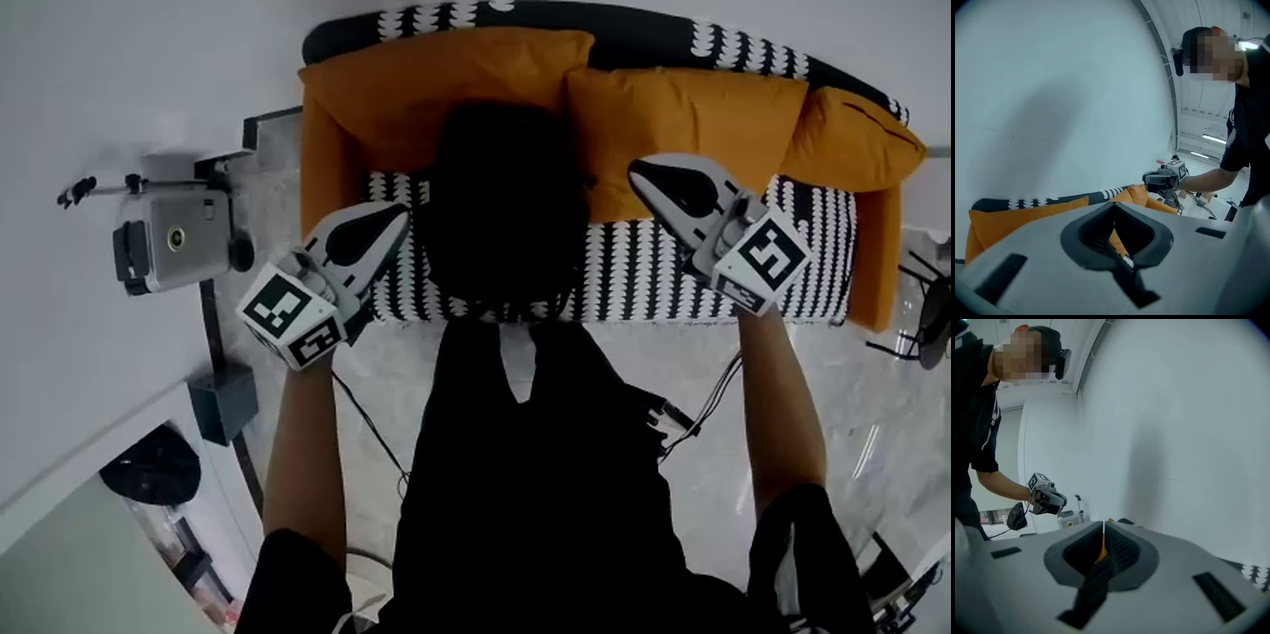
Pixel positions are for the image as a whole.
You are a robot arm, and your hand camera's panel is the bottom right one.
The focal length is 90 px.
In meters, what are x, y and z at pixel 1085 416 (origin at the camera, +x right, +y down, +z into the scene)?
(-0.392, -0.921, 1.231)

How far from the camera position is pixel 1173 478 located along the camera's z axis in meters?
0.37

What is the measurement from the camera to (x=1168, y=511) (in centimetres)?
39.0

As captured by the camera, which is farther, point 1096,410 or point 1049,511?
point 1096,410

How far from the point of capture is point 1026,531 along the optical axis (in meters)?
0.92

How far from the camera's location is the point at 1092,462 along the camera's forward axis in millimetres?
1100

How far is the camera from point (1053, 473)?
1.25m

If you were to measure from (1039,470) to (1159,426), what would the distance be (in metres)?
1.53

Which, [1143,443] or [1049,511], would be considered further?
[1143,443]

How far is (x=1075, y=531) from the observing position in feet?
0.24

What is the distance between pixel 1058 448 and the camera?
1.30 m

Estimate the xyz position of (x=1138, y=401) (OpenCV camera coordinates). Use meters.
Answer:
(0.161, -0.444, 0.457)

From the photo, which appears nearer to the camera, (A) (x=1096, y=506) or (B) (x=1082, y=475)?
(A) (x=1096, y=506)

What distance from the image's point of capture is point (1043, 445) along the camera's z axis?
1188 millimetres

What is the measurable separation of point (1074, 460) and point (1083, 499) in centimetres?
65.3

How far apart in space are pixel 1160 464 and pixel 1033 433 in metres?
1.75

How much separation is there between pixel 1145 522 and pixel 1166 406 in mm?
607
